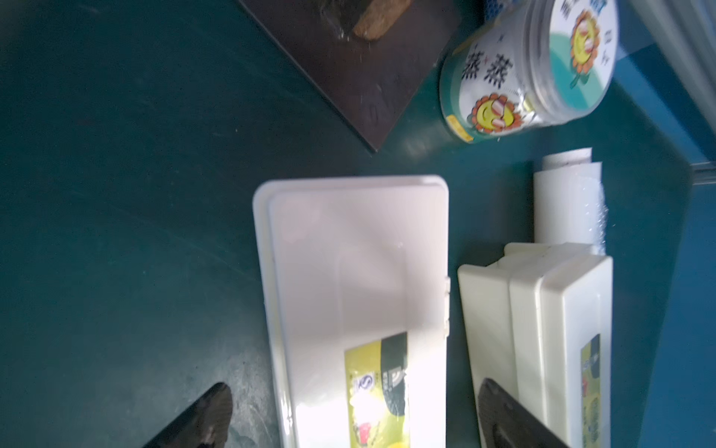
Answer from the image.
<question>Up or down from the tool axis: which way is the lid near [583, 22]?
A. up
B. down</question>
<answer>A</answer>
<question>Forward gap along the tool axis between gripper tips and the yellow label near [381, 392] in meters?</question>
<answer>0.008 meters</answer>
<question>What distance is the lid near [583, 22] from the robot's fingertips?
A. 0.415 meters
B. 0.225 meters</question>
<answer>B</answer>
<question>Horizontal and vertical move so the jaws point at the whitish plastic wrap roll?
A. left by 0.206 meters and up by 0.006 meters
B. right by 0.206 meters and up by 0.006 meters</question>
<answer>B</answer>
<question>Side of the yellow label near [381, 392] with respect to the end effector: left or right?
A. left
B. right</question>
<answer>B</answer>
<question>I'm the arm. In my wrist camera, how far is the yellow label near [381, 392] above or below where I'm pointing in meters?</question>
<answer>down by 0.018 meters</answer>
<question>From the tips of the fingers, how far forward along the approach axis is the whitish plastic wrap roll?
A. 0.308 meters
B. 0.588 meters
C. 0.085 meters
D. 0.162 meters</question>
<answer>D</answer>
